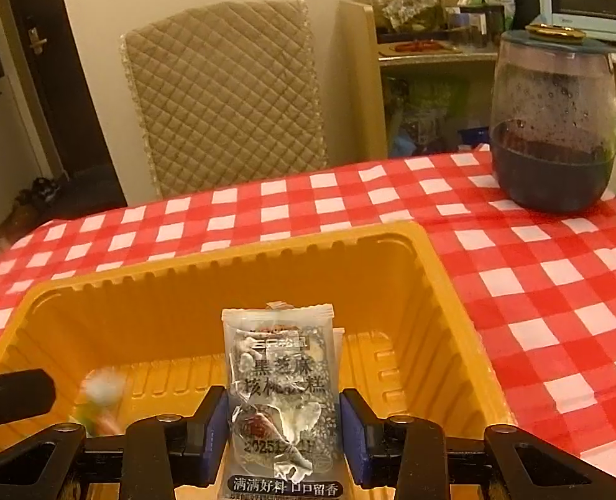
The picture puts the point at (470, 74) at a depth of 121.0 cm.
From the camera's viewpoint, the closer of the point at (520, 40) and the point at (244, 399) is the point at (244, 399).
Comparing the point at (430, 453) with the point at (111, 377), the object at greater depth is the point at (111, 377).
